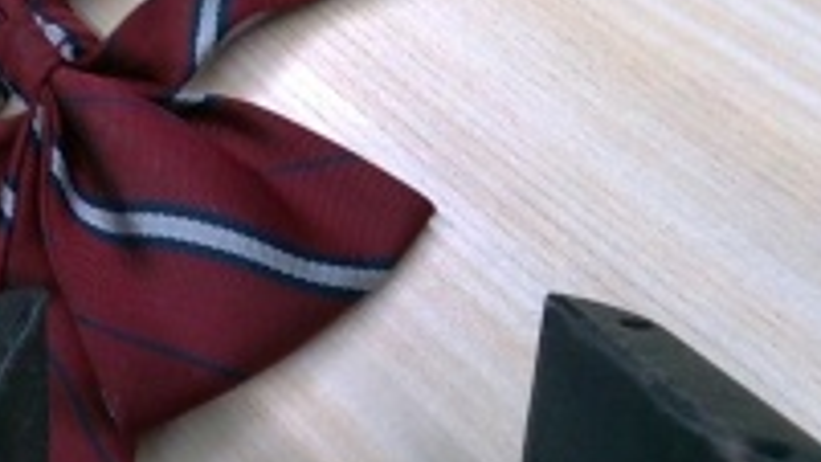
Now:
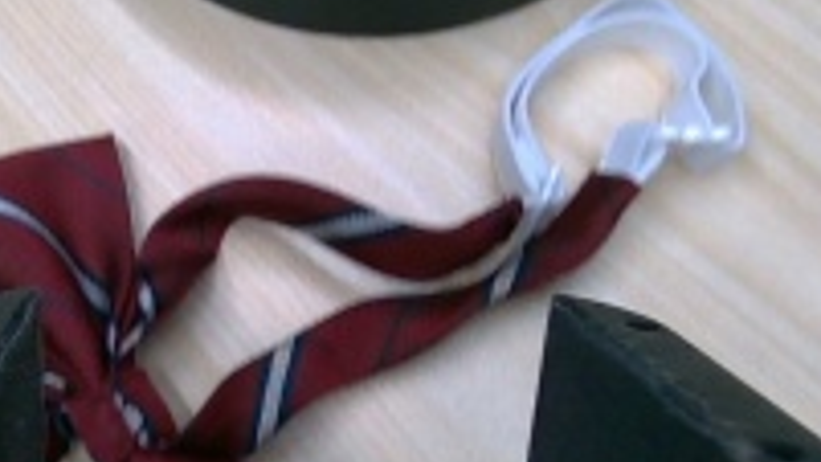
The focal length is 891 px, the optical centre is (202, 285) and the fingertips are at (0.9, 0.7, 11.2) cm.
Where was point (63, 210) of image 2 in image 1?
out of view
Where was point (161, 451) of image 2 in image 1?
[87, 64]
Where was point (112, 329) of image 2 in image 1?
out of view
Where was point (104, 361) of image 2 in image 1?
out of view
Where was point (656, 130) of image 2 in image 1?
out of view
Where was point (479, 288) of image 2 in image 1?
out of view
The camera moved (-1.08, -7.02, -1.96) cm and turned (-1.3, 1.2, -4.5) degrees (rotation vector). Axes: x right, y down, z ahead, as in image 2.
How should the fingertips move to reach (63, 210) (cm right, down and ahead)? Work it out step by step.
Match in image 1: out of view, so can't triangulate
Depth by eye ≈ 18.8 cm
Right of the camera = (x − centre x) × depth ÷ focal length = (63 − 202) × 18.8 ÷ 891 = -2.9 cm
Down from the camera = (y − centre y) × depth ÷ focal length = (210 − 285) × 18.8 ÷ 891 = -1.6 cm
From the fingertips = (right, down, depth) − fingertips = (-2.9, -1.6, 18.8) − (0.9, 0.7, 11.2) = (-3.8, -2.3, 7.6) cm
Between the fingers? no
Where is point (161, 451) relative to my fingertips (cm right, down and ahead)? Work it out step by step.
Match in image 1: (87, 64)
Lens distortion: small
Without the rotation = (87, 64) rotated by (1.3, -1.2, 4.5) degrees = (86, 33)
Disparity in y = 33 − 451 = -418 px
Pixels from centre = 33 − 285 = -252 px
Depth = (focal length × move down − pixels from centre × move ahead) ÷ disparity = (891 × (-7.02) − (-252) × (-1.96)) ÷ (-418) = (-6254.82 − 493.92) ÷ (-418) = -6748.74 ÷ (-418) = 16.1 cm
Right of the camera = (x − centre x) × depth ÷ focal length = (161 − 202) × 16.1 ÷ 891 = -0.7 cm
Down from the camera = (y − centre y) × depth ÷ focal length = (451 − 285) × 16.1 ÷ 891 = 3.0 cm
From the fingertips = (right, down, depth) − fingertips = (-0.7, 3.0, 16.1) − (0.9, 0.7, 11.2) = (-1.6, 2.3, 4.9) cm
Between the fingers? no
